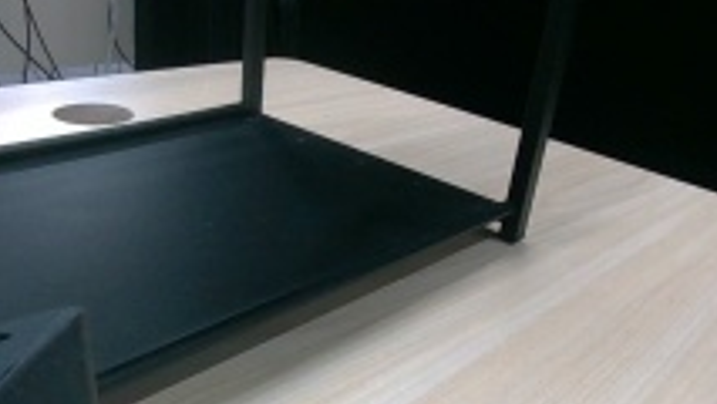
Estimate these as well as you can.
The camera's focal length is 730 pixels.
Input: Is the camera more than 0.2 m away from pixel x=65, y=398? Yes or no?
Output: No.
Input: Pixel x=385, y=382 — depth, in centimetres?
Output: Around 21.1 cm.
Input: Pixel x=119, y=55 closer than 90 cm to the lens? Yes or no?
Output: No.
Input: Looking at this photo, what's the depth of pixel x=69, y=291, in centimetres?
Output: Around 23.5 cm.
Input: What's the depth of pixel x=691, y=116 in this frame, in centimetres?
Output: Around 78.2 cm.
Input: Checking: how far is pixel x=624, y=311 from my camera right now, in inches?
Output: Around 10.6 in.
